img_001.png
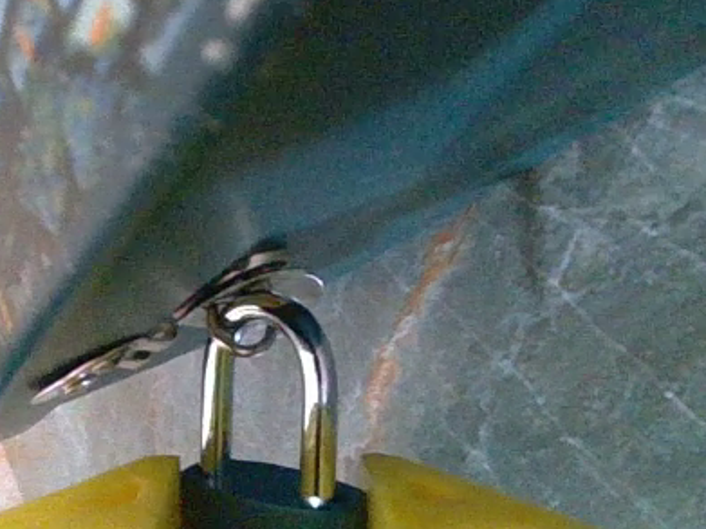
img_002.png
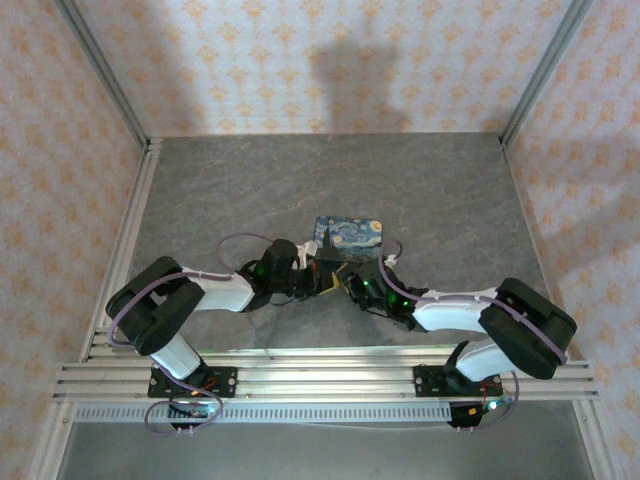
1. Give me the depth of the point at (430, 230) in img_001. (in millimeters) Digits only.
123
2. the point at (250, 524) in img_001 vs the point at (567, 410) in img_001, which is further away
point at (567, 410) in img_001
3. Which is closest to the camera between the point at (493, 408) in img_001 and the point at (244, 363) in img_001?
point at (493, 408) in img_001
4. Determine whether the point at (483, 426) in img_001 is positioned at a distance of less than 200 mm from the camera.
Yes
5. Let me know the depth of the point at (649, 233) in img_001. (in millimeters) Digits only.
94
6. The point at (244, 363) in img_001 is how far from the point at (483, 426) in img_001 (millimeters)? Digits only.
81
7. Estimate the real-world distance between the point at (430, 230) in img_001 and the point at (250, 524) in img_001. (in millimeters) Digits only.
60
